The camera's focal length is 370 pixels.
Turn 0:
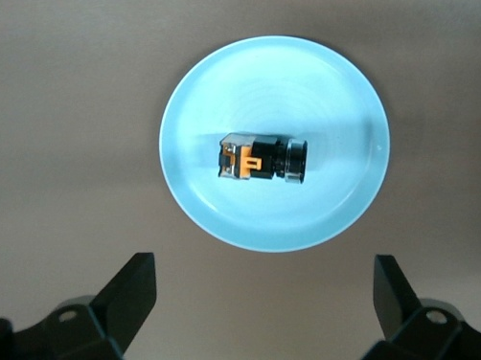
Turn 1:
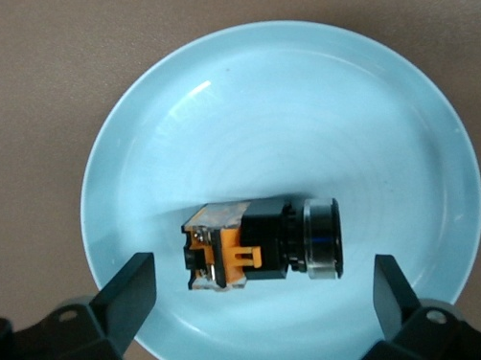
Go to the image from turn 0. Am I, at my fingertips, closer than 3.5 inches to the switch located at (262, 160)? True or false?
false
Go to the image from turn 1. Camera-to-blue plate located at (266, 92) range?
It's 6.8 inches away.
